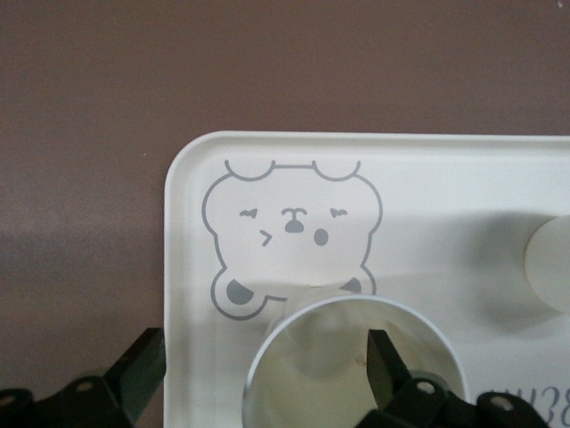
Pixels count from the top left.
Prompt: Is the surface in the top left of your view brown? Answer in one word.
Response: Yes

Prompt: Please determine how far apart the tray seen at <446, 197> and pixel <245, 350> are. Reply in plain English.
Response: I'd say 5.8 in.

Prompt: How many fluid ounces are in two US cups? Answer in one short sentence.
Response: Two US cups hold 16 US fluid ounces.

Prompt: I'd like the distance from the camera to the tray seen at <446, 197>. Reply in plain English.
Response: Estimated at 8.1 in.

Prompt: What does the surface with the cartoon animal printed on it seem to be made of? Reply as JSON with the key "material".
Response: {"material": "plastic"}

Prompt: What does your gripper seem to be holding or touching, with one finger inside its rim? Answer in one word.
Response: Cup

